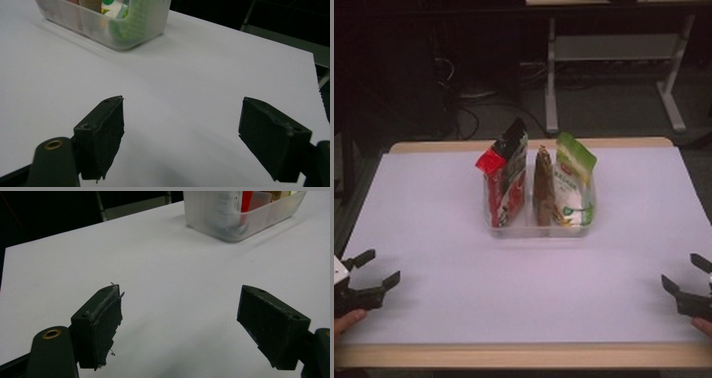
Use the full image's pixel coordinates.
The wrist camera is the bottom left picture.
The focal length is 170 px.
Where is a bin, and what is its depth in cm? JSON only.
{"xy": [218, 224], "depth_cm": 27.7}
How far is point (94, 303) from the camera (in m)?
0.07
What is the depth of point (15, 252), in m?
0.31
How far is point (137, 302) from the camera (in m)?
0.19
